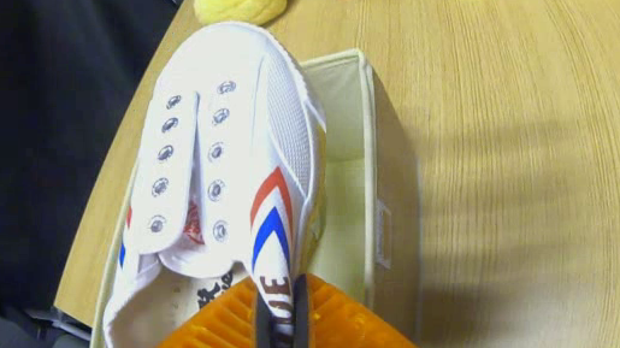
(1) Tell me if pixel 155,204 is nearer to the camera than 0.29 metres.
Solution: yep
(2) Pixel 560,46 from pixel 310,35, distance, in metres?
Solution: 0.346 metres
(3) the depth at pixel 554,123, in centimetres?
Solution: 33.5 centimetres
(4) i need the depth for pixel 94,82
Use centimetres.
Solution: 94.1 centimetres
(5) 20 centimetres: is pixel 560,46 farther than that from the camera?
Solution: yep
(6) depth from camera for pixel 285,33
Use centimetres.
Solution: 56.3 centimetres
